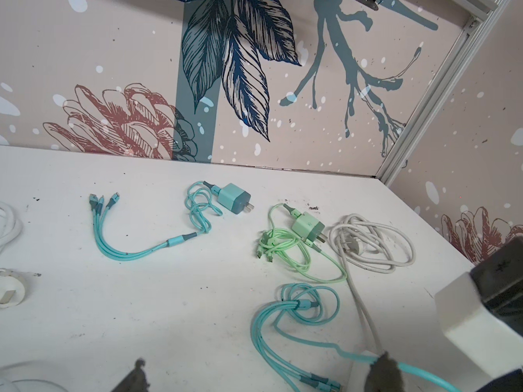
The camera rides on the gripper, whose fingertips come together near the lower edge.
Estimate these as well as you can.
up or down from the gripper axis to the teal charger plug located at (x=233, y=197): down
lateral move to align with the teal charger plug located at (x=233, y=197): left 3.0 centimeters
